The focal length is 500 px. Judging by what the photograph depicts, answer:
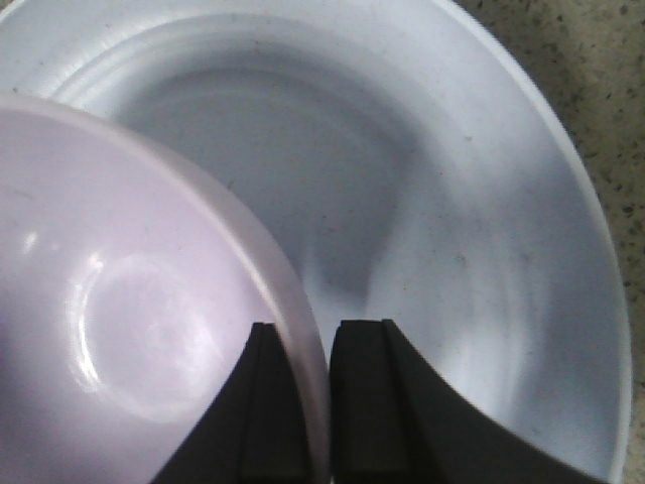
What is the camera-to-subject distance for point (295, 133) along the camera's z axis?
15.2 cm

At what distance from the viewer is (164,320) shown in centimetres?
15.7

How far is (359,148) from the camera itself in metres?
0.148

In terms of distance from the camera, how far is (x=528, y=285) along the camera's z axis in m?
0.131

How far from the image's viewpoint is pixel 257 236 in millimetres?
96

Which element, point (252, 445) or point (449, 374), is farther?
point (449, 374)

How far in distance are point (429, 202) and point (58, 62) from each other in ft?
0.410

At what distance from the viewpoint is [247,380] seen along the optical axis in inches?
3.66

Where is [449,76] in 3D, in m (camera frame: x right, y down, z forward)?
(0.033, -0.040, 0.132)

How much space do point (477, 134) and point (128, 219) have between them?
3.95 inches

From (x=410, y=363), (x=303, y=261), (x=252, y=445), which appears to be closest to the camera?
(x=252, y=445)

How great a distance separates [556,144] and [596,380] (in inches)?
2.25

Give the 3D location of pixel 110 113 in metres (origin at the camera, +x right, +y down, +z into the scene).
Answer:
(-0.070, -0.037, 0.166)

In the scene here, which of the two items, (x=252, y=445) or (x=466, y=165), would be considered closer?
(x=252, y=445)

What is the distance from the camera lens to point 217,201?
0.093m

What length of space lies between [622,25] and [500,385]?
102 mm

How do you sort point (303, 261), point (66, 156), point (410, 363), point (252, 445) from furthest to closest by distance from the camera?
point (303, 261) → point (66, 156) → point (410, 363) → point (252, 445)

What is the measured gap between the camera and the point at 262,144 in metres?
0.155

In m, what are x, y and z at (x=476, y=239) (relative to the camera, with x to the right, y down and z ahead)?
(0.042, 0.004, 0.139)

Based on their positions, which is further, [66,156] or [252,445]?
[66,156]

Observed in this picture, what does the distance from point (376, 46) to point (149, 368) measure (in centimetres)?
11.9

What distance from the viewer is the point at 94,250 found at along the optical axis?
0.156 m

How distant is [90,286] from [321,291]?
0.075 metres
